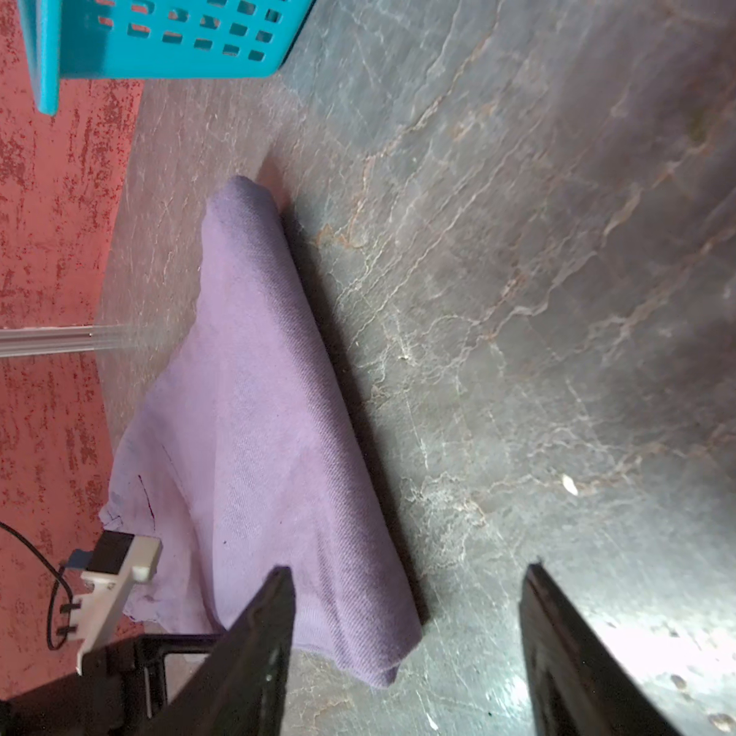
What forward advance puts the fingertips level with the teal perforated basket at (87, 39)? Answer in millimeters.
133

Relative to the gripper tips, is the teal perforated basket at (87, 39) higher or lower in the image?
higher

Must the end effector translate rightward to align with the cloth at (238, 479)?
no

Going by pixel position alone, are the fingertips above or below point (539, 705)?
above

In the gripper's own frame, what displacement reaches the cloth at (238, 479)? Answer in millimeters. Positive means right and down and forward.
-109, 98, 148

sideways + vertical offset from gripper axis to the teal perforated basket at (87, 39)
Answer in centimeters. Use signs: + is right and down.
-12.4, -12.1

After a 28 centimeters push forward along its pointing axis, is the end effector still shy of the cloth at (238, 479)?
no

